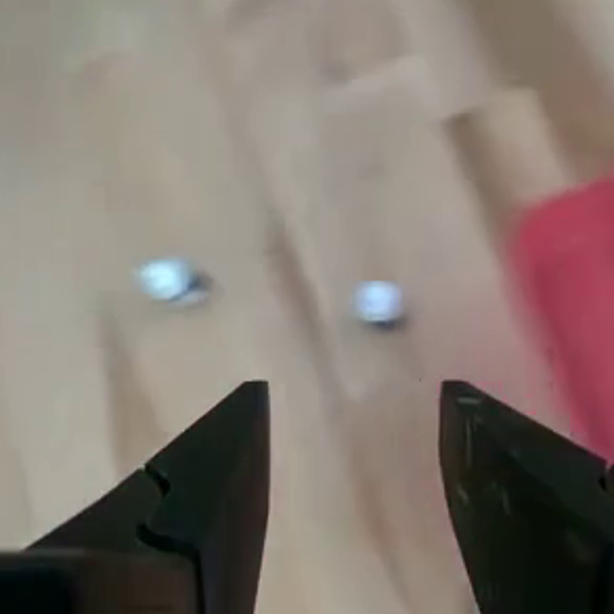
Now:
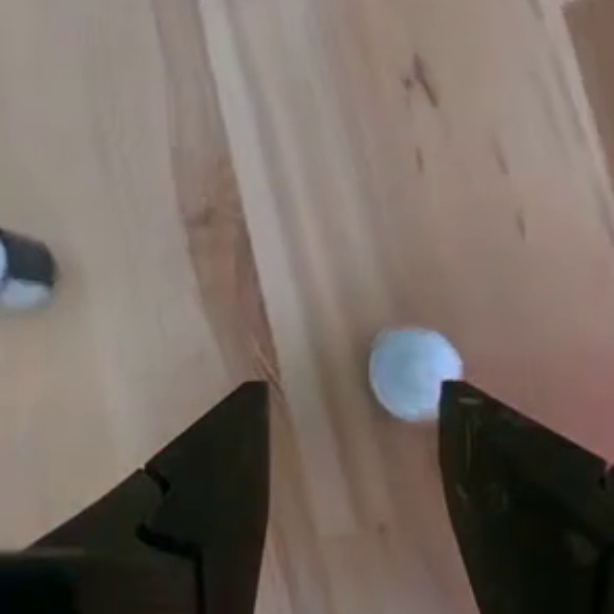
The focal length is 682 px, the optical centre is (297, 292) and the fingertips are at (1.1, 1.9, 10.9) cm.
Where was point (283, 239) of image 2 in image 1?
[310, 255]
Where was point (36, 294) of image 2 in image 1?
[202, 295]
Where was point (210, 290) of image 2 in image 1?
[279, 284]
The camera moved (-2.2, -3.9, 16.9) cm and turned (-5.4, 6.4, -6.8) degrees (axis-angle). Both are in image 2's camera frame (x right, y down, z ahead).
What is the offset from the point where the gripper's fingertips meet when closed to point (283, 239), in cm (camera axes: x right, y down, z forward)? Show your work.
Same point in image 1: (310, 255)
Lens distortion: small
Without the rotation = (310, 255) rotated by (5.4, -6.4, 6.8) degrees = (242, 187)
Shift in y = 187 − 239 = -52 px
Pixels from centre = 187 − 292 = -105 px
Depth = (focal length × move down − pixels from centre × move ahead) ÷ shift = (682 × (-3.9) − (-105) × 16.9) ÷ (-52) = (-2659.8 − (-1774.5)) ÷ (-52) = -885.3 ÷ (-52) = 17.0 cm
Right of the camera = (x − centre x) × depth ÷ focal length = (283 − 297) × 17.0 ÷ 682 = -0.3 cm
Down from the camera = (y − centre y) × depth ÷ focal length = (239 − 292) × 17.0 ÷ 682 = -1.3 cm
Offset = (right, down, depth) − fingertips = (-0.3, -1.3, 17.0) − (1.1, 1.9, 10.9) = (-1.4, -3.2, 6.1) cm
Between the fingers? no
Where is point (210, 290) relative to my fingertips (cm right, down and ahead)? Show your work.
Same point in image 1: (279, 284)
Lens distortion: small
Without the rotation = (279, 284) rotated by (5.4, -6.4, 6.8) degrees = (207, 212)
Shift in y = 212 − 290 = -78 px
Pixels from centre = 212 − 292 = -80 px
Depth = (focal length × move down − pixels from centre × move ahead) ÷ shift = (682 × (-3.9) − (-80) × 16.9) ÷ (-78) = (-2659.8 − (-1352)) ÷ (-78) = -1307.8 ÷ (-78) = 16.8 cm
Right of the camera = (x − centre x) × depth ÷ focal length = (210 − 297) × 16.8 ÷ 682 = -2.1 cm
Down from the camera = (y − centre y) × depth ÷ focal length = (290 − 292) × 16.8 ÷ 682 = 0.0 cm
Offset = (right, down, depth) − fingertips = (-2.1, 0.0, 16.8) − (1.1, 1.9, 10.9) = (-3.2, -1.9, 5.9) cm
Between the fingers? no
